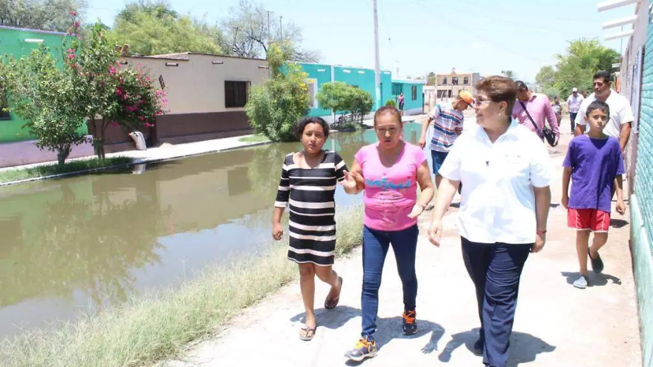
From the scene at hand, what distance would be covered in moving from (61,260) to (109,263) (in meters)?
0.75

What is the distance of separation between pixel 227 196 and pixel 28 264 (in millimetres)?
4822

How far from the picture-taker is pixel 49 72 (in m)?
13.6

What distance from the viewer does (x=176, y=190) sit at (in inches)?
477

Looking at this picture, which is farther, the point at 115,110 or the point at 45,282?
the point at 115,110

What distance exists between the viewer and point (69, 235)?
845 cm

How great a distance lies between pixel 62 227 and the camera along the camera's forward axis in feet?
29.3

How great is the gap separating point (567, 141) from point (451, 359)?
16.4 meters

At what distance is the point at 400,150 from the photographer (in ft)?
12.0

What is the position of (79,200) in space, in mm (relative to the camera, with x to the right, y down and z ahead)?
(-5039, 355, 11047)

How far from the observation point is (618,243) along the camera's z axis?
229 inches

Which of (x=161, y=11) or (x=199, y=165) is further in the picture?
(x=161, y=11)

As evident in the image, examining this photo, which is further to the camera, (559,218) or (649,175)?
(559,218)

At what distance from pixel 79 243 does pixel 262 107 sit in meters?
15.8

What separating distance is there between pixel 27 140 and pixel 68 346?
14178 mm

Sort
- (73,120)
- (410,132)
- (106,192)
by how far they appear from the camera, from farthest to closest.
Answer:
1. (410,132)
2. (73,120)
3. (106,192)

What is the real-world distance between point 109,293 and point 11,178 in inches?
348

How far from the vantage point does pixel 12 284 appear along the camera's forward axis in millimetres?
6387

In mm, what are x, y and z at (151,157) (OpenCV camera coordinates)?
(-5715, -833, 17656)

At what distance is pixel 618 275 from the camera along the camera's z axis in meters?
4.87

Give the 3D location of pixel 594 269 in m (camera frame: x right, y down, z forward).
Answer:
(2.38, 0.76, 4.82)

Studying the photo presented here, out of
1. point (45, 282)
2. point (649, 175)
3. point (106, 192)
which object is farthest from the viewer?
point (106, 192)

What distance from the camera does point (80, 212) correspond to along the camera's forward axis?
393 inches
